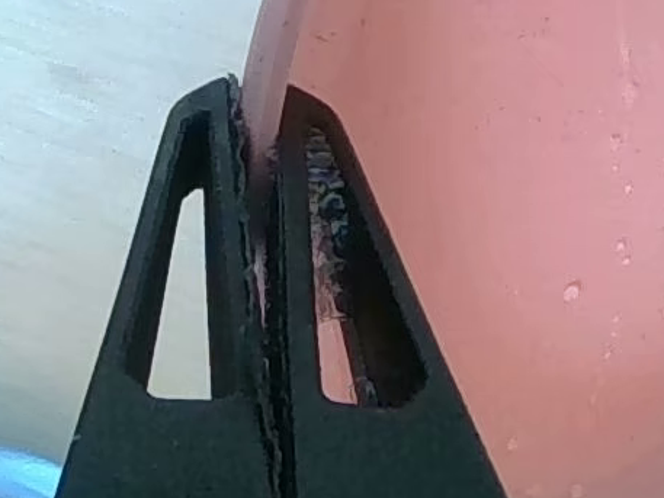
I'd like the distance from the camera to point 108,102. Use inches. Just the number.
17.5
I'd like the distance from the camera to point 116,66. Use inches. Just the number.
17.6
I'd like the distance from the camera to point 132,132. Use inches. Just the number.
17.7
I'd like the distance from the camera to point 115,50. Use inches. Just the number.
17.6
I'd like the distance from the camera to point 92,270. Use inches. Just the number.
17.0
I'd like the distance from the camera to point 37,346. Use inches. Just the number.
16.4
